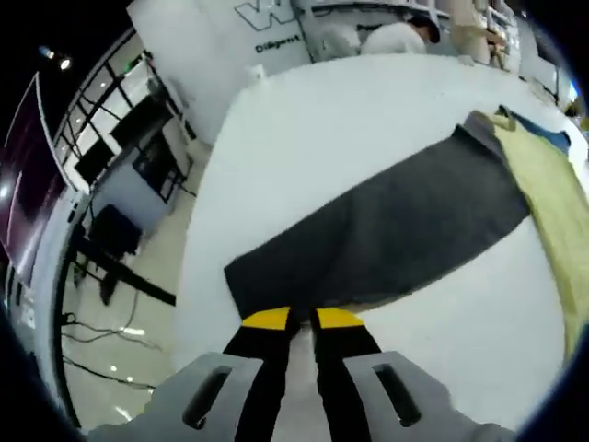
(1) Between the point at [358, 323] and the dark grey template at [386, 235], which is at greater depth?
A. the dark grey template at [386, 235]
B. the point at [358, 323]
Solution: A.
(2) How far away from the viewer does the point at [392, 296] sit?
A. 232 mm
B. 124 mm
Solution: B.
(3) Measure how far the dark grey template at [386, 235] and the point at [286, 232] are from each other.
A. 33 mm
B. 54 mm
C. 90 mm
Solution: C.
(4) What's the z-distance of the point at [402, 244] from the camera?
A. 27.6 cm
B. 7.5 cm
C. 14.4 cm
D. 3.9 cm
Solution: C.
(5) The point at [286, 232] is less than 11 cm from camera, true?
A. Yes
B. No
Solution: B.
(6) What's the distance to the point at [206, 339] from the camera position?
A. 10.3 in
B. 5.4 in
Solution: B.
